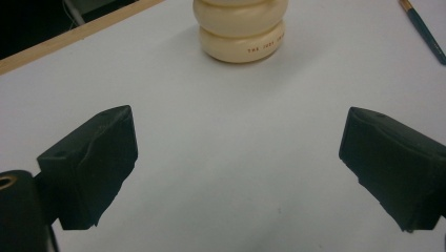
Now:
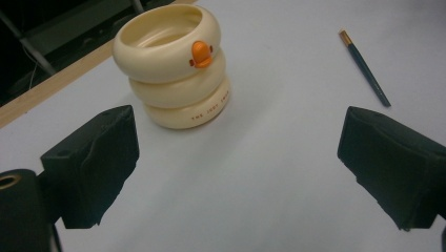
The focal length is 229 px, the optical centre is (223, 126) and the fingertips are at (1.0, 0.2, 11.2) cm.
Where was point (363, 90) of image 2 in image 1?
[419, 50]
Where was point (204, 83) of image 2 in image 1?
[266, 15]
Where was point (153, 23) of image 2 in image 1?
out of view
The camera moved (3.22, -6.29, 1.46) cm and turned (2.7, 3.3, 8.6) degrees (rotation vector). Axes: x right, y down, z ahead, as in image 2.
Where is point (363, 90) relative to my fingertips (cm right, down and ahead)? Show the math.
In image 1: (419, 50)
Lens distortion: small
With the camera's turn undone = (419, 50) rotated by (-2.7, -3.3, -8.6) degrees = (383, 39)
Shift in y = 39 − 90 = -51 px
Pixels from centre = 39 − 126 = -87 px
Depth = (focal length × move down − pixels from centre × move ahead) ÷ shift = (229 × (-6.29) − (-87) × 1.46) ÷ (-51) = (-1440.41 − (-127.02)) ÷ (-51) = -1313.39 ÷ (-51) = 25.8 cm
Right of the camera ≈ 16.0 cm
Down from the camera ≈ -4.0 cm
From the fingertips = (right, down, depth) − fingertips = (16.0, -4.0, 25.8) − (1.0, 0.2, 11.2) = (15.0, -4.2, 14.6) cm
Between the fingers? no
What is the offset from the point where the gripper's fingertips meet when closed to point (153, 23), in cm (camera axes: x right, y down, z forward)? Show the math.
In image 1: out of view, so can't triangulate
Depth by eye ≈ 24.5 cm
Right of the camera = (x − centre x) × depth ÷ focal length = (153 − 223) × 24.5 ÷ 229 = -7.5 cm
Down from the camera = (y − centre y) × depth ÷ focal length = (23 − 126) × 24.5 ÷ 229 = -11.0 cm
From the fingertips = (right, down, depth) − fingertips = (-7.5, -11.0, 24.5) − (1.0, 0.2, 11.2) = (-8.5, -11.2, 13.3) cm
Between the fingers? no
